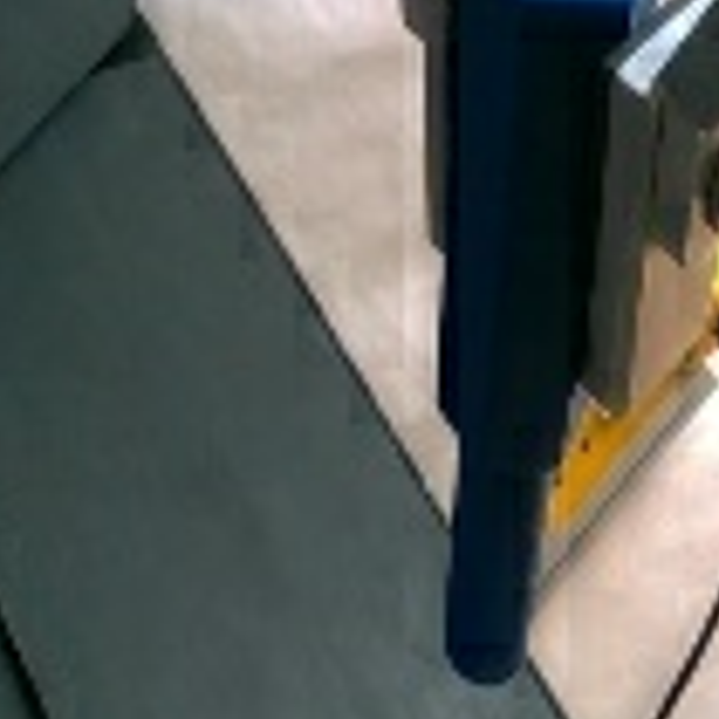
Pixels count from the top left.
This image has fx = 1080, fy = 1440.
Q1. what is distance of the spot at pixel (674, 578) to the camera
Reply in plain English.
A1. 21.7 inches from the camera.

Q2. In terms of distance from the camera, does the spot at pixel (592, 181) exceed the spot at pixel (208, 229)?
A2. no

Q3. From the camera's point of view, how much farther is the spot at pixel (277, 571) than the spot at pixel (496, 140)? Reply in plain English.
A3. About 15.8 inches.

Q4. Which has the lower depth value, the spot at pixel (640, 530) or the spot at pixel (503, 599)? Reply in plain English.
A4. The spot at pixel (503, 599), by the look of it.

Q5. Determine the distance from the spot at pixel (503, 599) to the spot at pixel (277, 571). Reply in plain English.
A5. Close to 14.4 inches.

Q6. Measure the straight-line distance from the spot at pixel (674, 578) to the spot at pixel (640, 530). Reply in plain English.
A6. About 1.0 inches apart.

